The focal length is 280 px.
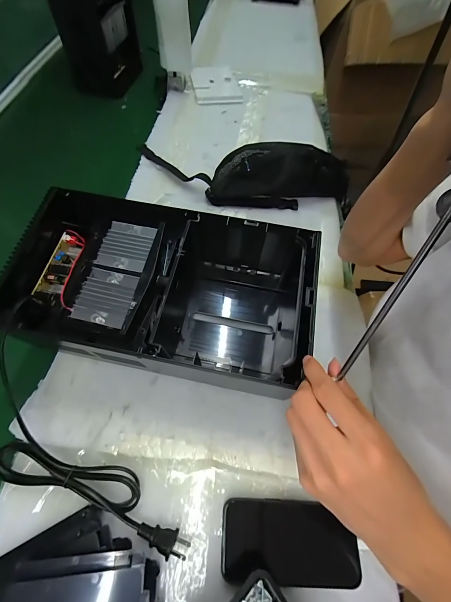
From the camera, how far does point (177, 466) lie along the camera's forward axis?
0.35 m

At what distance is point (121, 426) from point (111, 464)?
1.73 inches

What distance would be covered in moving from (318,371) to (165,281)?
0.645 ft

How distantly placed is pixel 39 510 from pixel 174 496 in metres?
0.15

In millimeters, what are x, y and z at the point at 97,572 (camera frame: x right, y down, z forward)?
(-123, 259, 275)

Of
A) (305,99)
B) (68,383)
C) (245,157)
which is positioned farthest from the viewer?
(305,99)

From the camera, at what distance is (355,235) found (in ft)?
1.11

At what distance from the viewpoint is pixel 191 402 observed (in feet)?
1.31

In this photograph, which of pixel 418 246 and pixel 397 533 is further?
pixel 418 246

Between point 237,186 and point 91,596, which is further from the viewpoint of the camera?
point 237,186

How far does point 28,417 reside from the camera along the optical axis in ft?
1.16

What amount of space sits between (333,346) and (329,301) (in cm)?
7.3

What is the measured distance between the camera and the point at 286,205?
56.2 centimetres

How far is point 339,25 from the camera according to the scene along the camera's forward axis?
1.43 metres

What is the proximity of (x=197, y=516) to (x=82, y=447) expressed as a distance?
0.16m

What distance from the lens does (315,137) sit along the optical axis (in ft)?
2.57

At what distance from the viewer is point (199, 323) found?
43.6 centimetres

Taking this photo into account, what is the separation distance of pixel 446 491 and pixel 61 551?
38.3cm

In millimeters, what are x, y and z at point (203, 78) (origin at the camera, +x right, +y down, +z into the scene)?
(-63, -648, 800)

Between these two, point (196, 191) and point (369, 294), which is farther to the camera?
point (369, 294)

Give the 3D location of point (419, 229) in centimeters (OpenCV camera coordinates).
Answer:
(21.3, -7.9, 31.1)

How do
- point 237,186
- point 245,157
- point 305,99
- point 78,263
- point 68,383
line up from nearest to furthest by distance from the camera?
point 78,263, point 68,383, point 237,186, point 245,157, point 305,99

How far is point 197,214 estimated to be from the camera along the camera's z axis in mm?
350
